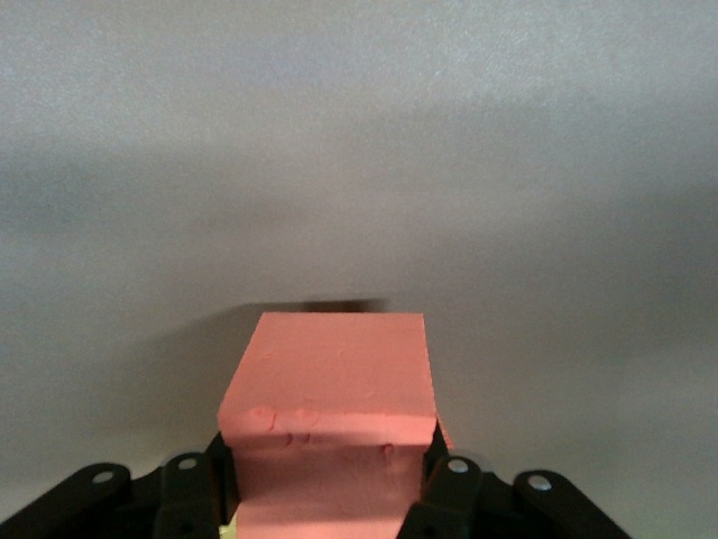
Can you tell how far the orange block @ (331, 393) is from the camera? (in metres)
0.127 m

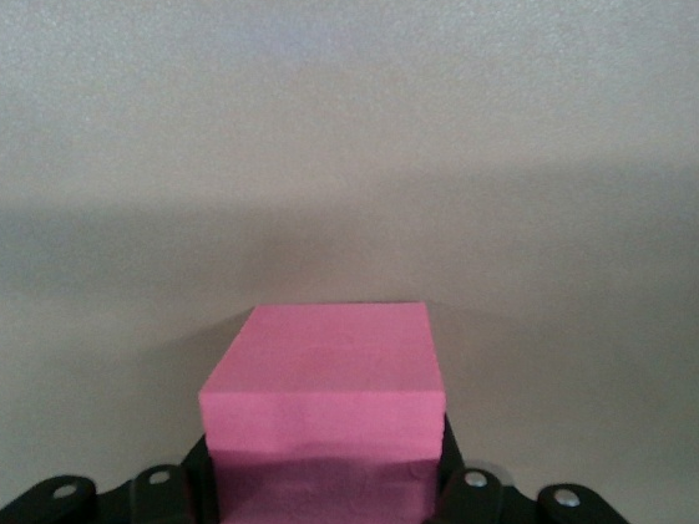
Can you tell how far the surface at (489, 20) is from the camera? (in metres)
0.141 m

